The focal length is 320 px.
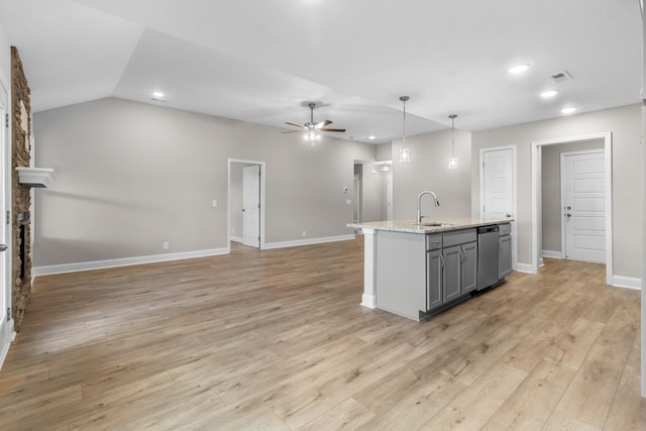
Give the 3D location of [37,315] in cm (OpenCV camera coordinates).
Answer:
(-289, 101, 321)

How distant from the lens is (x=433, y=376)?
2.10 metres

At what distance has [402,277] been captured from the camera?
3205mm

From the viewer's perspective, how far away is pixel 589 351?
2.47 metres

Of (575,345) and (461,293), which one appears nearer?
(575,345)

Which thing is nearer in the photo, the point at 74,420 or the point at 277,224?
the point at 74,420

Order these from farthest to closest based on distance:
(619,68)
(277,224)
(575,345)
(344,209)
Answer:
(344,209)
(277,224)
(619,68)
(575,345)

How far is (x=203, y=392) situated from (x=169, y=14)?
2547mm

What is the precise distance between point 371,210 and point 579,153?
19.0ft

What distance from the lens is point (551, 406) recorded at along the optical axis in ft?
5.94

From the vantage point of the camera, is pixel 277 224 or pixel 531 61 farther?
pixel 277 224

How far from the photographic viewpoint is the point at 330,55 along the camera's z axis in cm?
289

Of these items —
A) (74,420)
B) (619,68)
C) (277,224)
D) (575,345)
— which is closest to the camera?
(74,420)

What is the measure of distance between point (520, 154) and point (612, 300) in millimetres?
2552

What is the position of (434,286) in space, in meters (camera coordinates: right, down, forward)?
(1.09, 0.69, 3.10)

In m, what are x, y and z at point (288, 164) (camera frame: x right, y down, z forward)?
(-0.86, -1.27, 7.82)

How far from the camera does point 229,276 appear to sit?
4891mm

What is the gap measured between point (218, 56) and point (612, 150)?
5.49 m

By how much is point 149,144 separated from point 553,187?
7821 millimetres

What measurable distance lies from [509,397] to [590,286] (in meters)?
3.60

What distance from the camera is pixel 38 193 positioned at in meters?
4.85

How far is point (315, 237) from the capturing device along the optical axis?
8.45 metres

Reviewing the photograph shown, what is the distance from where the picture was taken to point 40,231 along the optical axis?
15.9 feet
